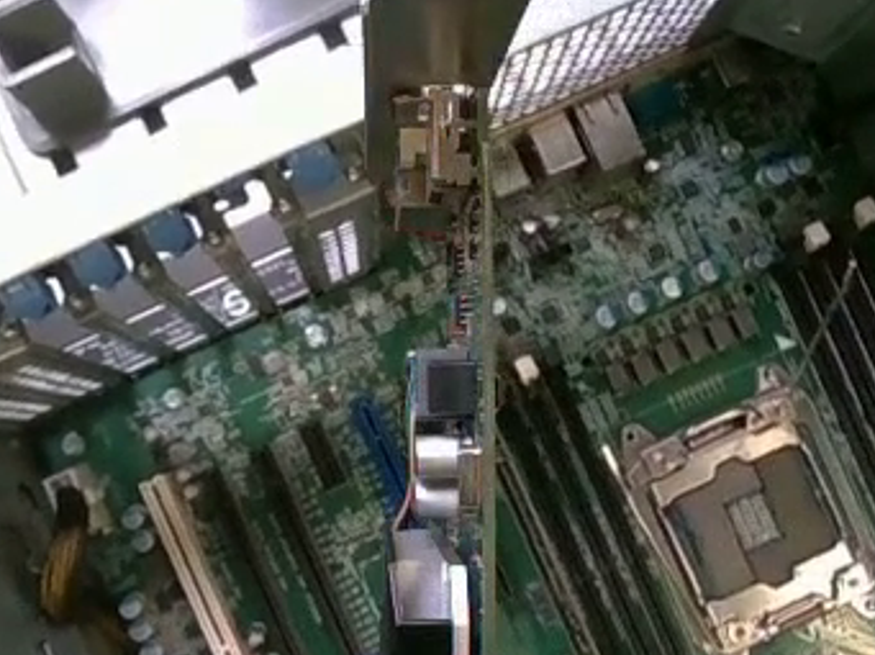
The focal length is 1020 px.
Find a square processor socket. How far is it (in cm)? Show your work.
Location: (755, 522)
Edges: (707, 422), (801, 622)
Size in pixels = sqrt((801 - 707)^2 + (622 - 422)^2) = 221 px
Actual size: about 8.1 cm
Depth = focal length * actual size / size in pixels = 1020 * 8.1 / 221 = 37.4 cm
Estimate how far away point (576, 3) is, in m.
0.23
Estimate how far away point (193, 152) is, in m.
0.23
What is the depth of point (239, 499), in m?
0.38
